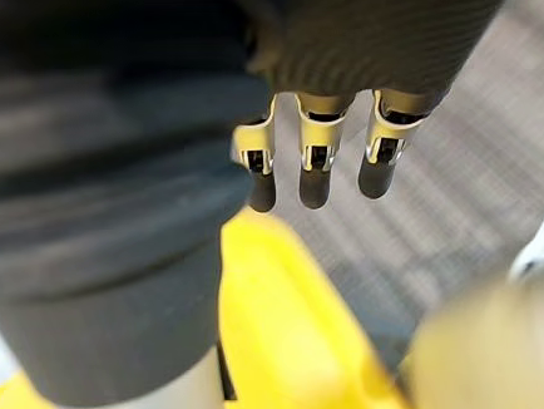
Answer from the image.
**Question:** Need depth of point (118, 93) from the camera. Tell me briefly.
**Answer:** 4.6 centimeters or so.

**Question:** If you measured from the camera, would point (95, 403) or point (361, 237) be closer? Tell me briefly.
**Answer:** point (95, 403)

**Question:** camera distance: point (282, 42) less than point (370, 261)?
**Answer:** yes

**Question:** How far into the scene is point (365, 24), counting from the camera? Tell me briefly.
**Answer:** Maybe 7.0 centimeters.

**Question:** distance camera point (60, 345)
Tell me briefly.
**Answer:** Around 5.3 centimeters.

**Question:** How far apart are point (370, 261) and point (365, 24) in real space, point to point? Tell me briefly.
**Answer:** Somewhere around 55.3 centimeters.

